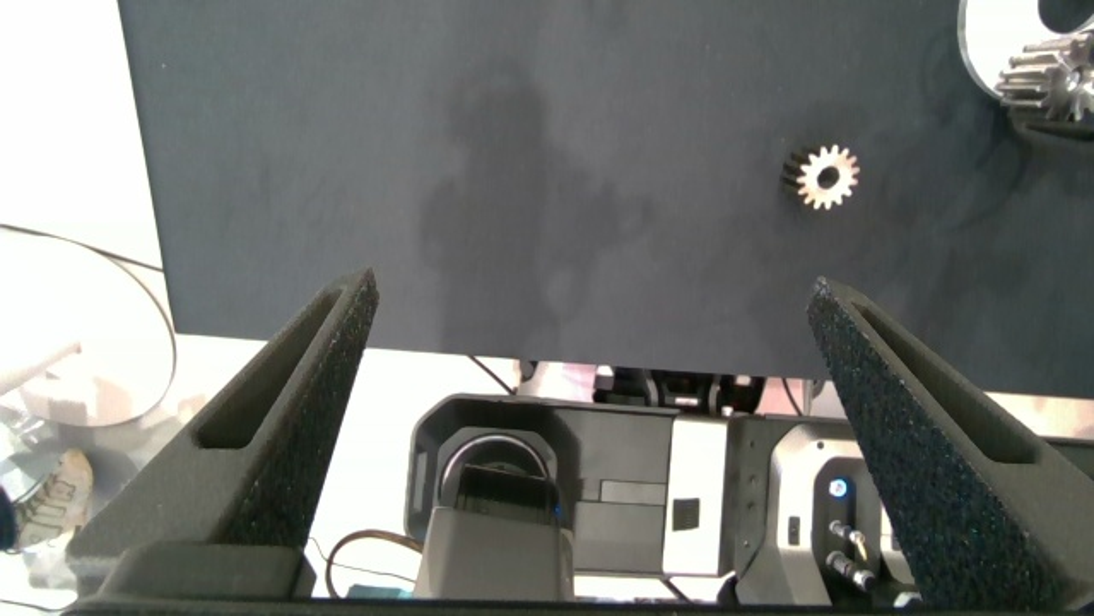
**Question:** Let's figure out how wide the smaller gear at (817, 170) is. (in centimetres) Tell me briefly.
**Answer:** Probably around 4.4 centimetres.

